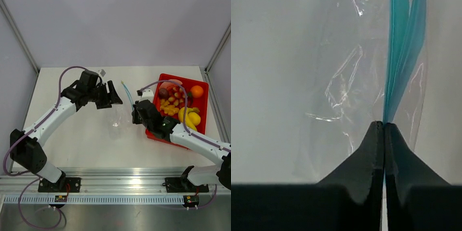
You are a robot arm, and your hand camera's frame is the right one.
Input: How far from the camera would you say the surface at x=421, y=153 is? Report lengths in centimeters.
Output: 30.9 centimeters
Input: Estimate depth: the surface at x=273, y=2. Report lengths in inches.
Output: 15.1 inches
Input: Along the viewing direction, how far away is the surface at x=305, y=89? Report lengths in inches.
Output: 14.1 inches
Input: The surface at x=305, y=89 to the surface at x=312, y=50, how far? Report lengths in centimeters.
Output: 4.6 centimeters
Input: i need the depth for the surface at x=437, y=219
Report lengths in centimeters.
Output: 3.2 centimeters
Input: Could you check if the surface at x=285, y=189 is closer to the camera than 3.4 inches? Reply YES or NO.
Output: YES
